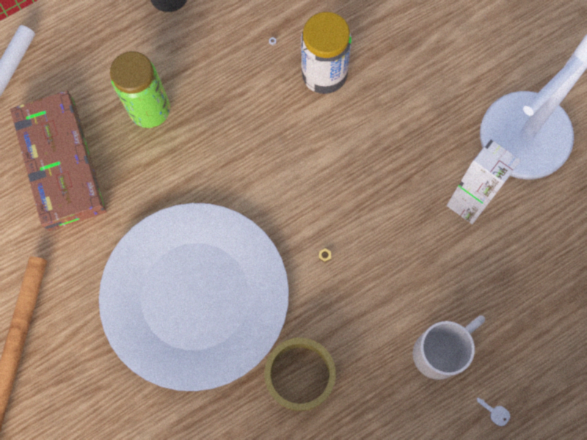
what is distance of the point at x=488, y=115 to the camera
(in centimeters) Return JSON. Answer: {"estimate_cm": 116}
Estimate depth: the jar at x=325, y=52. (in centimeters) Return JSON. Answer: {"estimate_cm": 107}
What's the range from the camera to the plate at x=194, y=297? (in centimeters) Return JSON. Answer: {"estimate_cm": 111}
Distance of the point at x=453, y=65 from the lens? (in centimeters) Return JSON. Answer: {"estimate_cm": 120}
